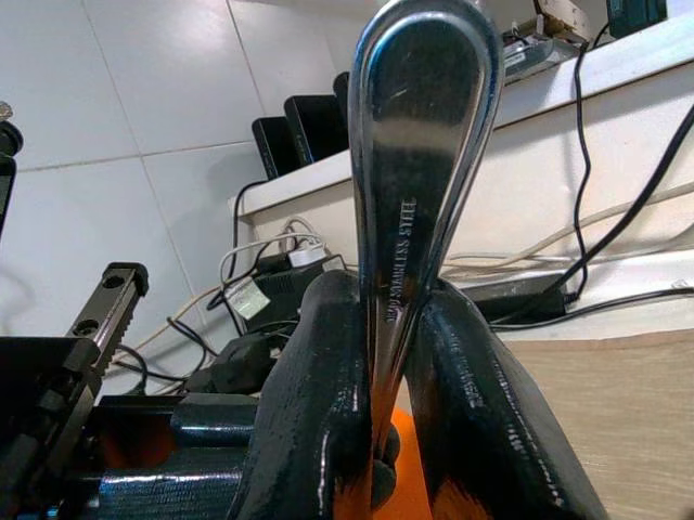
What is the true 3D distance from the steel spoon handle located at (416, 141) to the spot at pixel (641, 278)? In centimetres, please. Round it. 45 centimetres
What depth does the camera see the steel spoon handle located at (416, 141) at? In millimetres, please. 66 millimetres
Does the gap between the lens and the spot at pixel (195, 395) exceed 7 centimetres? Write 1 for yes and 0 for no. 1
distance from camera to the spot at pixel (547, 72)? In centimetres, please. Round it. 41 centimetres
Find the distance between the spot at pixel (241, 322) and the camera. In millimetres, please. 659 millimetres
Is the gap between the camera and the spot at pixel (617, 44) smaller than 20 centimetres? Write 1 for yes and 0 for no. 0
